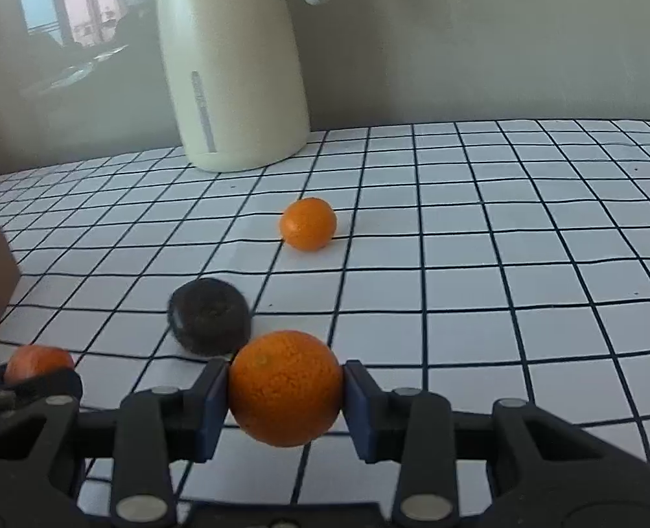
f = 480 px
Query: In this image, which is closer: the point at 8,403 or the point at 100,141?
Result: point at 8,403
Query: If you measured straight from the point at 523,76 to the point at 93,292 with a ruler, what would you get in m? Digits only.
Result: 0.491
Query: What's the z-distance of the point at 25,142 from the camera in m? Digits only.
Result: 0.633
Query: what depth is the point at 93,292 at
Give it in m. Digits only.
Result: 0.311
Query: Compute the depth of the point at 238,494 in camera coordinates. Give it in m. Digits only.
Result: 0.171
